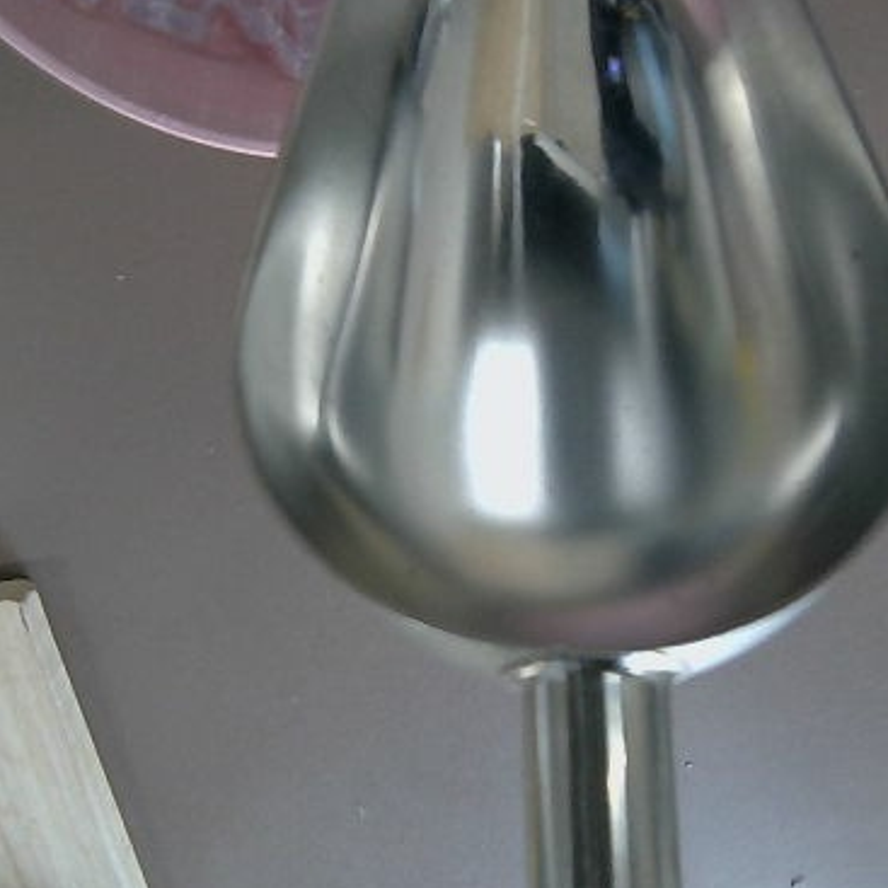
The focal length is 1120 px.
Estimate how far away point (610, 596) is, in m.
0.12
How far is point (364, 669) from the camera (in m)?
0.42
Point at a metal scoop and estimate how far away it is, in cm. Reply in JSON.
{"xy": [584, 308], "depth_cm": 12.0}
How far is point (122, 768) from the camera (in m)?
0.43
